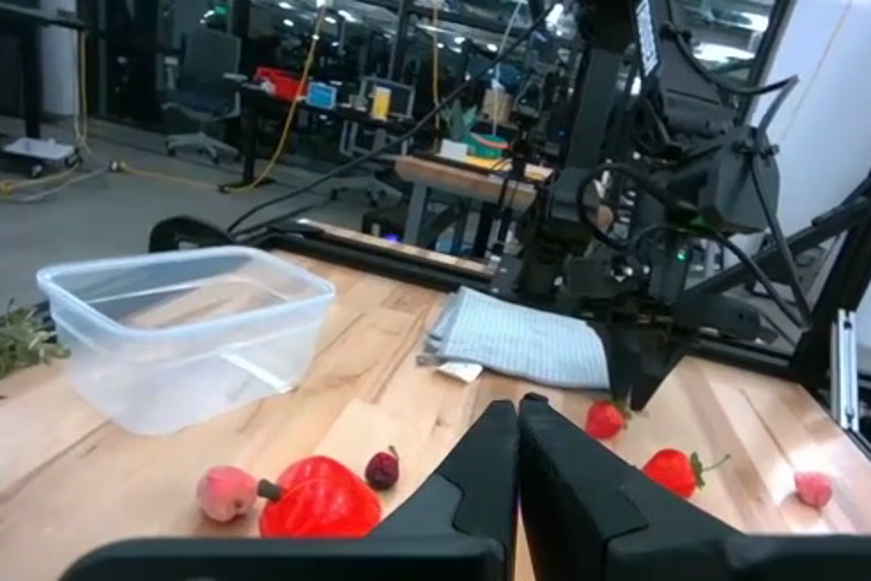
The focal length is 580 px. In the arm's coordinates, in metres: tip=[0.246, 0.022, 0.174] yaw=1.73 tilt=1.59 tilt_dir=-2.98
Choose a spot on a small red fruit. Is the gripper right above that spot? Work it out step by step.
Small red fruit: pixel (381, 470)
Spot straight below the gripper: below the image
Gap right in the image: about -0.026 m
Gap up in the image: about 0.231 m
Image right, in the arm's axes = (cos(yaw), sin(yaw)) = (cos(1.73), sin(1.73)) = (-0.159, 0.987)
Image up, in the arm's axes = (-sin(yaw), cos(yaw)) = (-0.987, -0.159)
Move = gap right * image right + gap up * image up = -0.026 * (-0.159, 0.987) + 0.231 * (-0.987, -0.159) = (-0.224, -0.062) m
Target = tip + move = (0.246, 0.022) + (-0.224, -0.062) = (0.022, -0.040) m
Length of the move = sqrt((-0.224)^2 + (-0.062)^2) = 0.232 m
Lined up (within 0.02 m)? 0.232 >= 0.02, so no
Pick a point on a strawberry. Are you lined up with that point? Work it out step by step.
Strawberry: pixel (677, 470)
Spot straight below the gripper: below the image
Gap right in the image: about 0.188 m
Gap up in the image: about 0.273 m
Image right, in the arm's axes = (cos(yaw), sin(yaw)) = (cos(1.73), sin(1.73)) = (-0.159, 0.987)
Image up, in the arm's axes = (-sin(yaw), cos(yaw)) = (-0.987, -0.159)
Move = gap right * image right + gap up * image up = 0.188 * (-0.159, 0.987) + 0.273 * (-0.987, -0.159) = (-0.299, 0.142) m
Target = tip + move = (0.246, 0.022) + (-0.299, 0.142) = (-0.053, 0.164) m
Length of the move = sqrt((-0.299)^2 + 0.142^2) = 0.331 m
Lined up (within 0.02 m)? 0.331 >= 0.02, so no
